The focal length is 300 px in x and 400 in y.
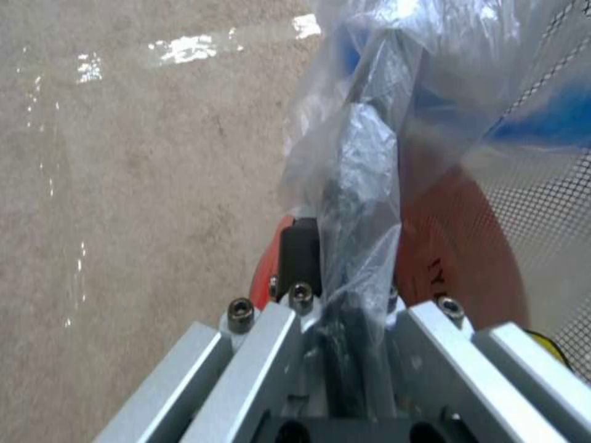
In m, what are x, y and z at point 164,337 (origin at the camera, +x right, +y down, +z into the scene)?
(-0.179, 0.118, 0.408)

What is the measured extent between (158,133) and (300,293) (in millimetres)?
464

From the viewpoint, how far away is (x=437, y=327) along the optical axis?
0.08 m

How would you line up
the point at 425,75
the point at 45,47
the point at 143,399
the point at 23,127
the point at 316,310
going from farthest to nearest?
the point at 45,47 > the point at 23,127 > the point at 425,75 > the point at 316,310 > the point at 143,399

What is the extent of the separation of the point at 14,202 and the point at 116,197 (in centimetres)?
12.4

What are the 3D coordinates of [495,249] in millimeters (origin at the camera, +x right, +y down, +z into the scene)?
(137, 14, 205)

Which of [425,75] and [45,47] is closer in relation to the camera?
[425,75]

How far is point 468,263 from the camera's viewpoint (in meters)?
0.21

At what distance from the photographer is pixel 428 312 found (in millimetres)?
85

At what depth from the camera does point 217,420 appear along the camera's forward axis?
60 mm

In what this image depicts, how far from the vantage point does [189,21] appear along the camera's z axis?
56.6cm

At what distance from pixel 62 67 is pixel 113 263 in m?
0.27

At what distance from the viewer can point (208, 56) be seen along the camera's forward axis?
554 millimetres

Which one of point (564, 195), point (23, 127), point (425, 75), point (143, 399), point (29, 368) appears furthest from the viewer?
point (23, 127)

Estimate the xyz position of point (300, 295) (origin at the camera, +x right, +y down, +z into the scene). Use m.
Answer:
(0.002, 0.018, 0.101)

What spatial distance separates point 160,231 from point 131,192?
64 millimetres

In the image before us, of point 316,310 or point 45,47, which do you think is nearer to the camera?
point 316,310

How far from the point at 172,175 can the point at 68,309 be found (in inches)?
7.66

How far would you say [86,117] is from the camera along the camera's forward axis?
0.47 m

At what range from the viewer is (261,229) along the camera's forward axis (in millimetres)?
485

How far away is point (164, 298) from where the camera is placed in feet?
1.39

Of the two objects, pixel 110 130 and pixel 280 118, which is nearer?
pixel 110 130

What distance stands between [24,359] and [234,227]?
286 mm
